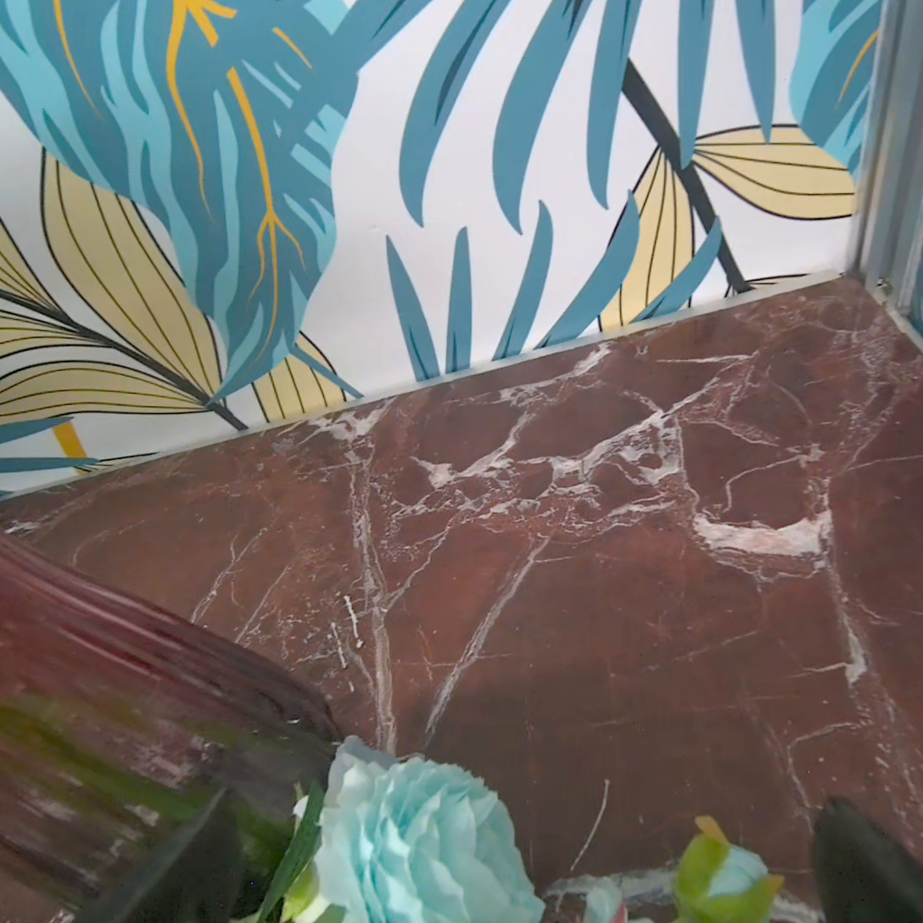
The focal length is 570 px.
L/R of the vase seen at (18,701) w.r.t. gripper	Left
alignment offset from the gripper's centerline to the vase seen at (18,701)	Left: 14.5 cm / down: 3.4 cm
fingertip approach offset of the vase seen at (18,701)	5.9 cm
